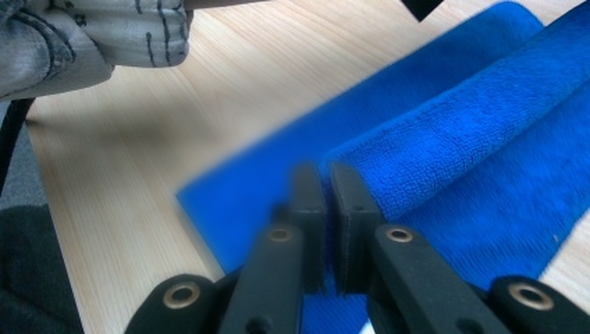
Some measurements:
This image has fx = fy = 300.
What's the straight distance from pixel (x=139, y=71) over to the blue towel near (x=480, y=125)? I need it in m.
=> The distance is about 0.256 m.
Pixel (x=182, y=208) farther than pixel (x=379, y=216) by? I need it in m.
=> Close to 0.099 m.
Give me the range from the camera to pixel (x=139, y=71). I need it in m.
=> Roughly 0.257 m from the viewpoint.
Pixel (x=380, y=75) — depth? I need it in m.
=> Estimated at 0.229 m.
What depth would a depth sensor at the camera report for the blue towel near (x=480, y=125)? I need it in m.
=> 0.138 m, roughly.
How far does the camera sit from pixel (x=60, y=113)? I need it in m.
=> About 0.231 m.
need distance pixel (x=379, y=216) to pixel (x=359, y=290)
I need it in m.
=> Straight line: 0.019 m.
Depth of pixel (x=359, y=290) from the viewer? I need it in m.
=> Depth: 0.076 m.
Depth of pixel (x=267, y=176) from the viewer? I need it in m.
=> Approximately 0.182 m.
